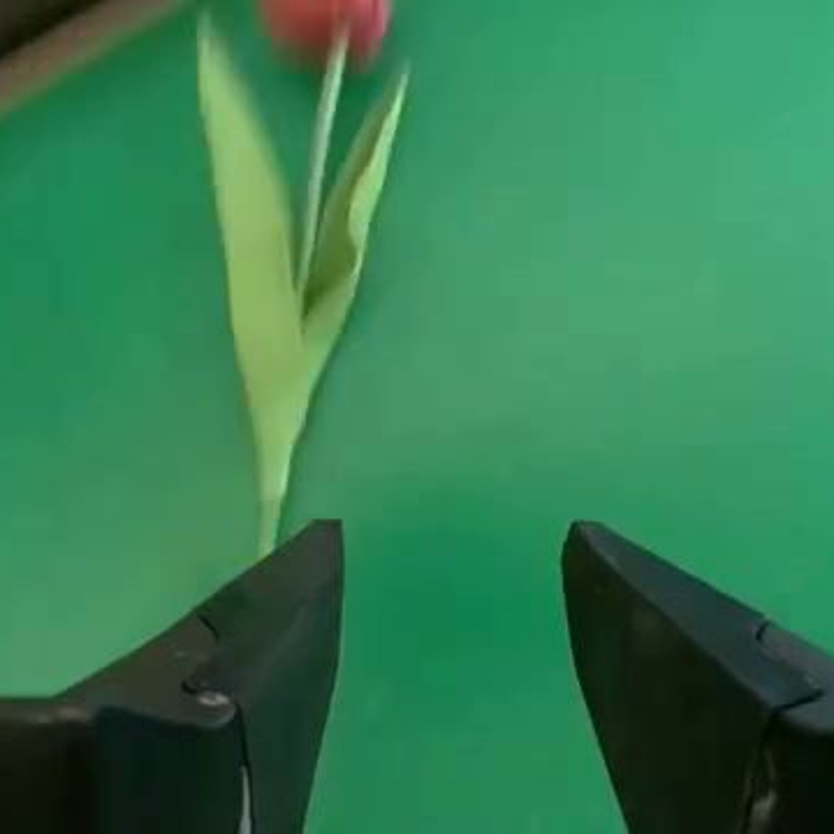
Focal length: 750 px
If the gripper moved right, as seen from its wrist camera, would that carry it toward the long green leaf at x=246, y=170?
No
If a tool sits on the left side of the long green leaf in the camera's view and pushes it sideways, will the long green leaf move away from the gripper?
No
